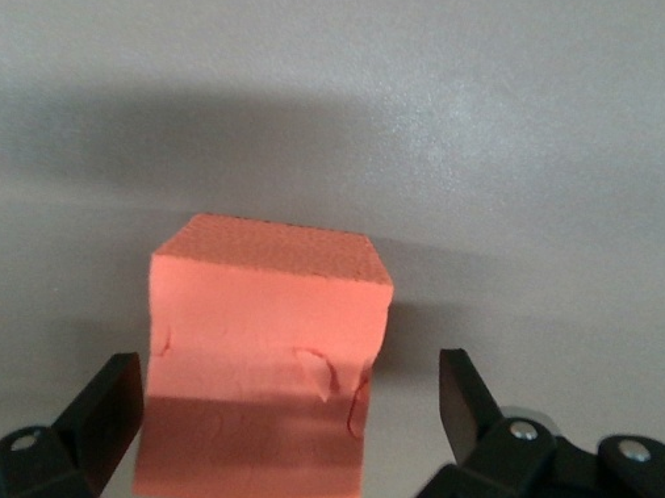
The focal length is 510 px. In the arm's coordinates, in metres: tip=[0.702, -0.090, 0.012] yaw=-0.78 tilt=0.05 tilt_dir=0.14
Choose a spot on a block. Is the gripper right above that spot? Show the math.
Block: pixel (260, 369)
Spot straight below the gripper: (293, 372)
Error right in the image ≈ -0.007 m
Error up in the image ≈ 0.016 m
Image right, in the arm's axes = (cos(yaw), sin(yaw)) = (cos(-0.78), sin(-0.78)) = (0.711, -0.703)
Image up, in the arm's axes = (-sin(yaw), cos(yaw)) = (0.703, 0.711)
Move = error right * image right + error up * image up = -0.007 * (0.711, -0.703) + 0.016 * (0.703, 0.711) = (0.006, 0.016) m
Target = tip + move = (0.702, -0.090) + (0.006, 0.016) = (0.708, -0.074) m
Distance to move = sqrt(0.006^2 + 0.016^2) = 0.017 m
Lined up (within 0.02 m)? 0.017 < 0.02, so yes
